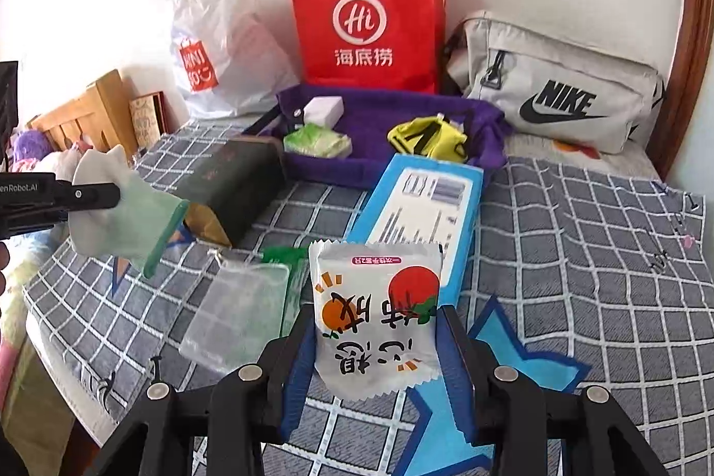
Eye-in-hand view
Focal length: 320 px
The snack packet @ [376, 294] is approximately 0.043 m in width.
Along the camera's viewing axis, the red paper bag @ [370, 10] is 0.386 m out.
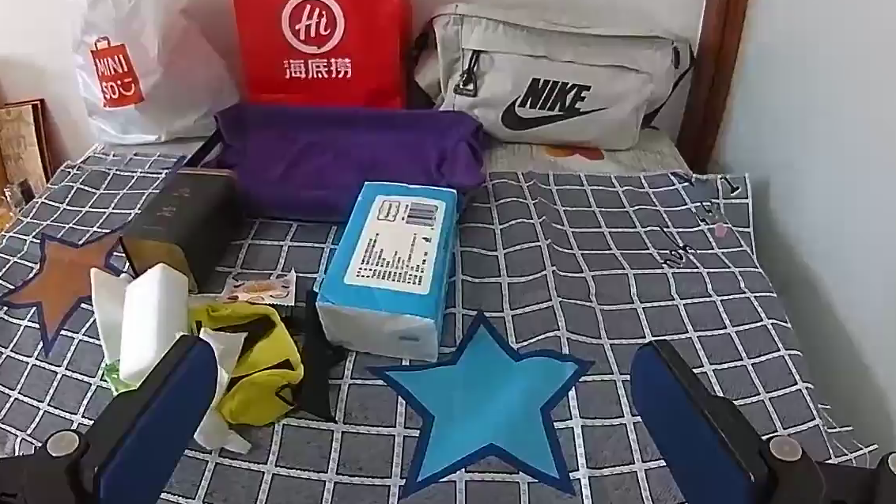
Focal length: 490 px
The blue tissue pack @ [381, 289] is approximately 0.091 m in width.
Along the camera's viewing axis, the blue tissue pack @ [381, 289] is 0.351 m out.
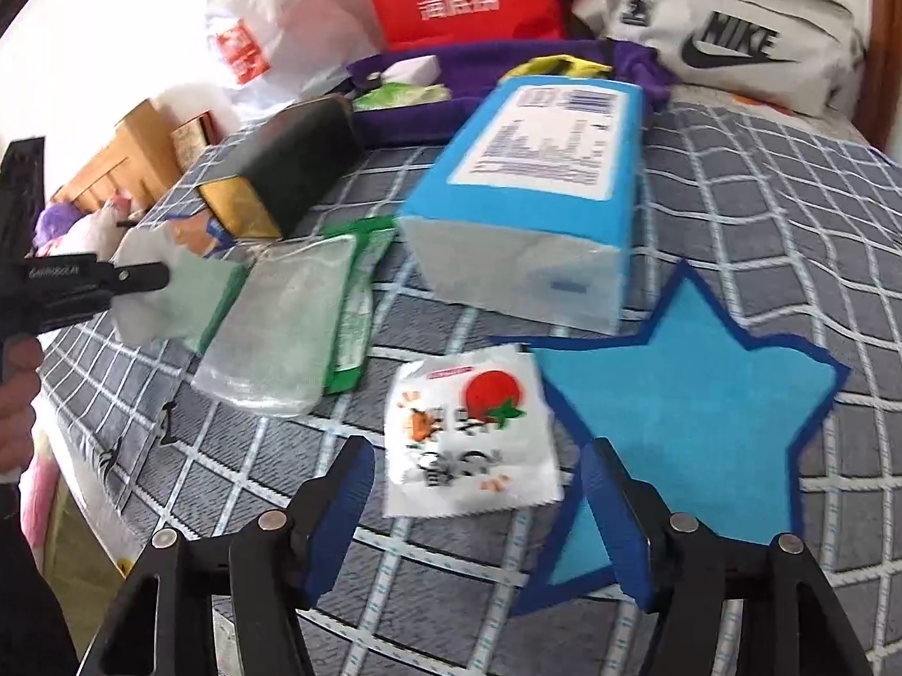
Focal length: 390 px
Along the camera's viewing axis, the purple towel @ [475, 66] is 0.376 m out.
